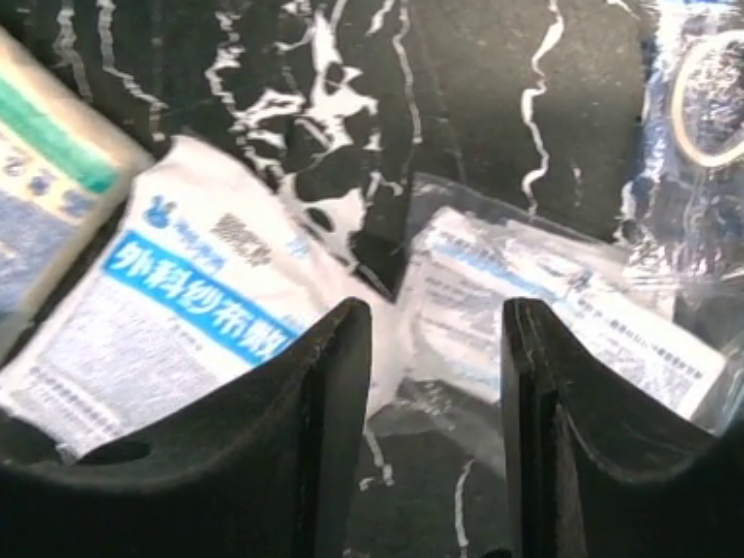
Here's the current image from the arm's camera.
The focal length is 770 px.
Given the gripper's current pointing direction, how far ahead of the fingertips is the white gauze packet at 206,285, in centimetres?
4.5
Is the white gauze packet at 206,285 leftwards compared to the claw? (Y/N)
Y.
